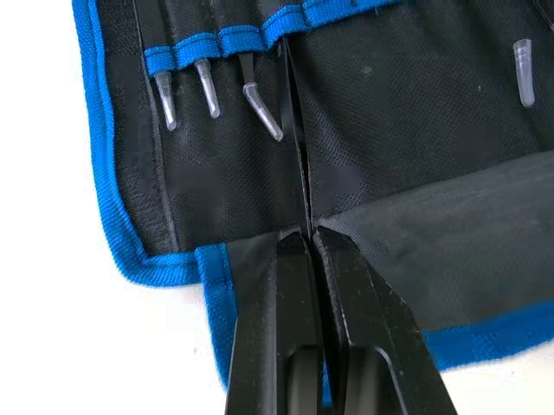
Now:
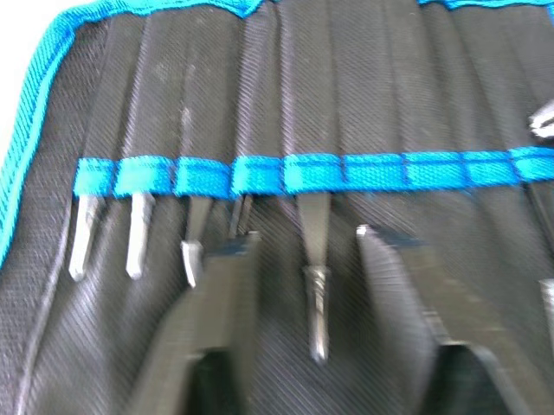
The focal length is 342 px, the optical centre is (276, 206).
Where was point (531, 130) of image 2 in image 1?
out of view
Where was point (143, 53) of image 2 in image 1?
out of view
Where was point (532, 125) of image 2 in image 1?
out of view
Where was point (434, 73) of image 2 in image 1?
out of view
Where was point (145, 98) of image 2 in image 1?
out of view
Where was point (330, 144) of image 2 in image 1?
out of view
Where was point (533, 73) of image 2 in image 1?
out of view
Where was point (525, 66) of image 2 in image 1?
out of view
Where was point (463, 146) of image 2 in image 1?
out of view
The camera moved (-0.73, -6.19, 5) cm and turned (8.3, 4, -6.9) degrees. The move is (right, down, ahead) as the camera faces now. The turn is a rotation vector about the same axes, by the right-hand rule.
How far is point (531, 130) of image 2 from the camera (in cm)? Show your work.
In image 1: out of view, so can't triangulate
Estimated depth ~ 11.5 cm
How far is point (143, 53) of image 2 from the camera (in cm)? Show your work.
In image 1: out of view, so can't triangulate
Estimated depth ~ 12.7 cm
